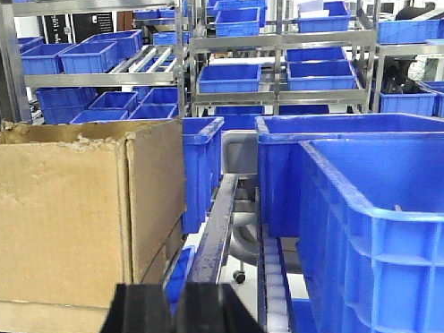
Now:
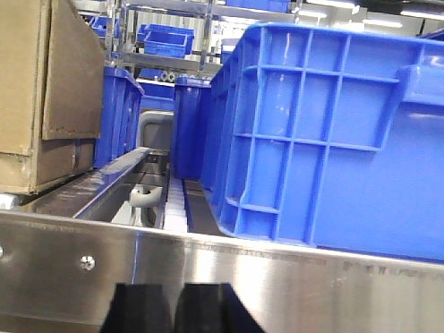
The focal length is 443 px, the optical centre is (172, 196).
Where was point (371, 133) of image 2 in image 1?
out of view
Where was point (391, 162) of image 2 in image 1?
out of view
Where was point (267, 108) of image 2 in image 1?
[387, 299]
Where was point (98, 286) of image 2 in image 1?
out of view
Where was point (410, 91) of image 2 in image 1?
out of view
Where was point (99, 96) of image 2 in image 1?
[182, 172]
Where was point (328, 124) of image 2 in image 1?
out of view
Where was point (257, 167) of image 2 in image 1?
out of view
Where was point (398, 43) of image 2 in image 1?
out of view
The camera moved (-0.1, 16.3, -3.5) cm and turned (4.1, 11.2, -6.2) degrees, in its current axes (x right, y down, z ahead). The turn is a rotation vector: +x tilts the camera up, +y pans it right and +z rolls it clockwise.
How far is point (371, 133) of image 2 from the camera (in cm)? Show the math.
In image 1: out of view, so can't triangulate
Estimated depth ≈ 32.6 cm
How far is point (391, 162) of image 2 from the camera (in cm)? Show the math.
In image 1: out of view, so can't triangulate
Estimated depth ≈ 33.1 cm
